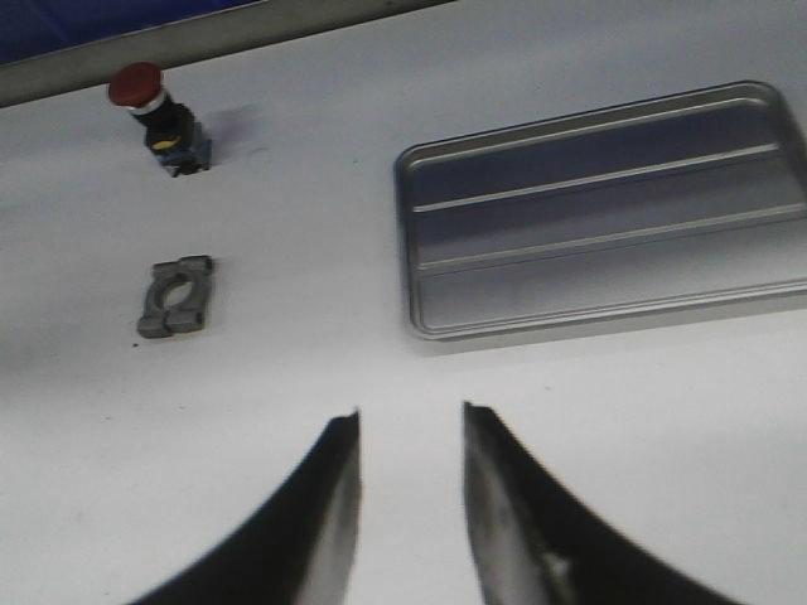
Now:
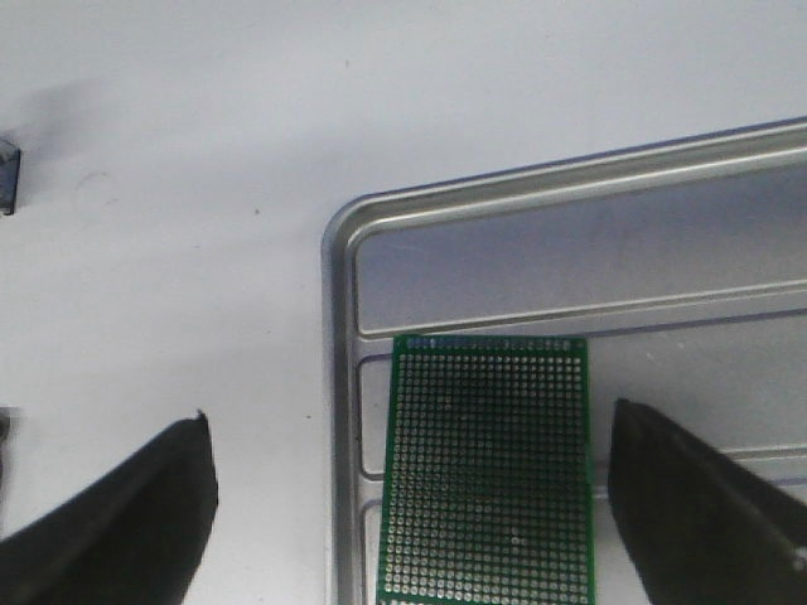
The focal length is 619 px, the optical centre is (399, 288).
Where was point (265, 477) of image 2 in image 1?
[364, 275]
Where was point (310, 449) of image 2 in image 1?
[388, 261]
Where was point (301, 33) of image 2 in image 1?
[378, 79]
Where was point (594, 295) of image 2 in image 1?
[533, 182]
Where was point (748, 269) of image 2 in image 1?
[604, 166]
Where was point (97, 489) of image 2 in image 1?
on the gripper
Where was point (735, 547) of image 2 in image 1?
on the gripper
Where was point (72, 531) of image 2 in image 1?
on the gripper
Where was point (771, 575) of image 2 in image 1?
on the gripper
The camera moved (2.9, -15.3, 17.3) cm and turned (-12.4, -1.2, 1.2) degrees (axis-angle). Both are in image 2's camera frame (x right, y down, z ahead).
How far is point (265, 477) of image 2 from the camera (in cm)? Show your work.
Match in image 1: (364, 275)
Lens distortion: small
Without the rotation = (364, 275) rotated by (12.4, 1.2, -1.2) degrees = (375, 139)
Disparity in y = 139 - 477 = -338 px
Pixels from centre = 139 - 288 = -149 px
Depth = (focal length × move down - pixels from centre × move ahead) / disparity = (619 × (-15.3) - (-149) × 17.3) / (-338) = (-9470.7 - (-2577.7)) / (-338) = -6893 / (-338) = 20.4 cm
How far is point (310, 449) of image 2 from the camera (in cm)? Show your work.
Match in image 1: (388, 261)
Lens distortion: small
Without the rotation = (388, 261) rotated by (12.4, 1.2, -1.2) degrees = (399, 123)
Disparity in y = 123 - 449 = -326 px
Pixels from centre = 123 - 288 = -165 px
Depth = (focal length × move down - pixels from centre × move ahead) / disparity = (619 × (-15.3) - (-165) × 17.3) / (-326) = (-9470.7 - (-2854.5)) / (-326) = -6616.2 / (-326) = 20.3 cm
